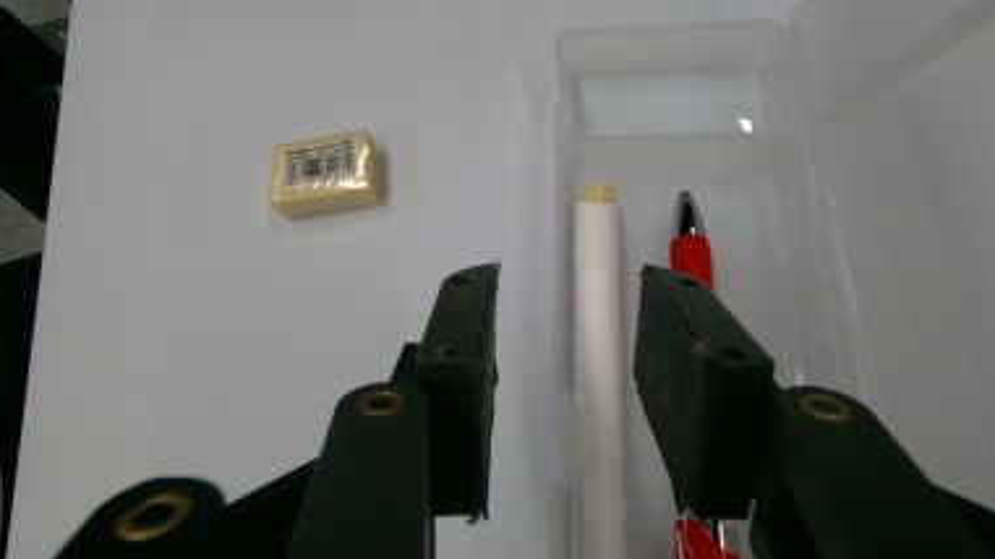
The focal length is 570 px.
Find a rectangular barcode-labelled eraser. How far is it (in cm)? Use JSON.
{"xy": [325, 181], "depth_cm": 18.0}
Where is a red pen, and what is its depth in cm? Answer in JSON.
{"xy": [706, 536], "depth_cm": 13.3}
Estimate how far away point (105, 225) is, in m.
0.20
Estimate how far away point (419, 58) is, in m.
0.21
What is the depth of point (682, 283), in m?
0.09
